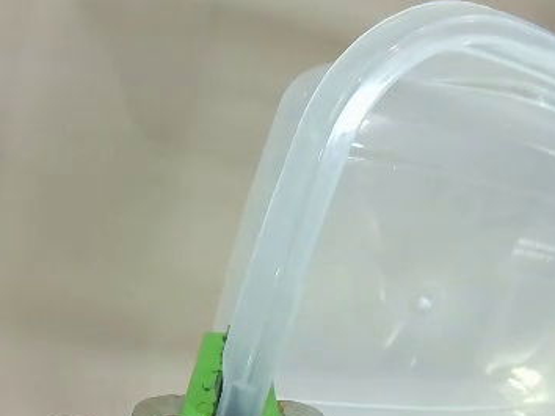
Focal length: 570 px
(1) The spot at (x=289, y=66) is less than 30 in from camera, true? Format: JSON
Solution: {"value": true}
(2) The spot at (x=55, y=192) — depth? Give it in inches. Format: JSON
Solution: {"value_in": 12.2}
(3) For this image, is the spot at (x=49, y=261) less than 8 in away from the camera? Format: JSON
Solution: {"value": false}
(4) Can you tell how far the spot at (x=160, y=294) is from the camera? Give it in inches. Format: JSON
Solution: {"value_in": 13.9}
(5) distance from the spot at (x=108, y=321) to the spot at (x=24, y=306)? Give it in inches. Format: JSON
Solution: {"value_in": 2.2}
(6) Measure the straight-line distance from the spot at (x=55, y=192) to the spot at (x=170, y=118). Give it in inches. Format: JSON
Solution: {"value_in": 3.1}
(7) How far do you reckon the spot at (x=289, y=66) is from the spot at (x=160, y=294)? Give it in inches. Format: JSON
Solution: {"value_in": 6.4}
